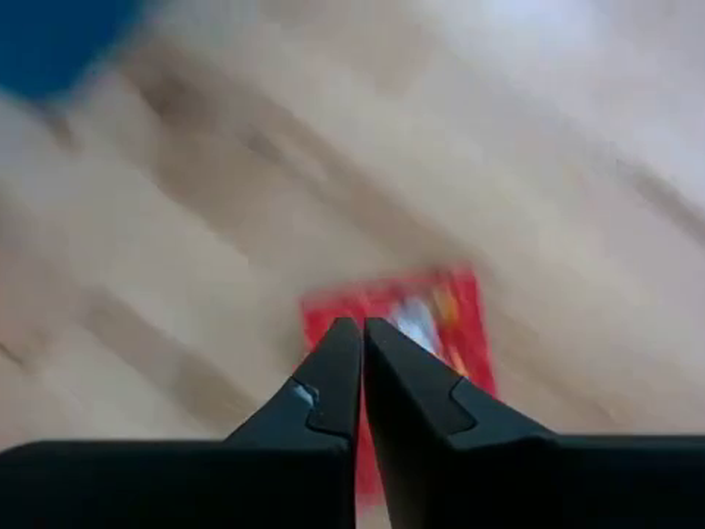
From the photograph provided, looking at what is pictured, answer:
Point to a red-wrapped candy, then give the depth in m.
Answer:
[447, 331], 0.198 m

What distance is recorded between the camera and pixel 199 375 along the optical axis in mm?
187

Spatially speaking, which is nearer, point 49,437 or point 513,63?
point 49,437

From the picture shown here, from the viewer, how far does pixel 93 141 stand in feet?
0.629

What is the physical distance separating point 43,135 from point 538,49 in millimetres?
217

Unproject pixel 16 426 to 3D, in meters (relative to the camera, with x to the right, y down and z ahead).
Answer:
(-0.131, 0.063, 0.177)

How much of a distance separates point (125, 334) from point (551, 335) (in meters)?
0.173

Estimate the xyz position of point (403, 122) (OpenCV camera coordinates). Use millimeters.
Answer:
(21, -61, 206)

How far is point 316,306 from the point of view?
0.637 feet

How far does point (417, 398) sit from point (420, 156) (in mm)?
152

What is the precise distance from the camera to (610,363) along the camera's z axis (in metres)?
0.203

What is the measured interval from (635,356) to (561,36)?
14.3cm

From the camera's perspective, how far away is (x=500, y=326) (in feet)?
0.657

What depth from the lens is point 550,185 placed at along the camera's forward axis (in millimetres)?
209

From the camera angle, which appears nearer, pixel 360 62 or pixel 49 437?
pixel 49 437

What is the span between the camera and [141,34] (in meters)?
0.198

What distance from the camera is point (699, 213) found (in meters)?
0.214
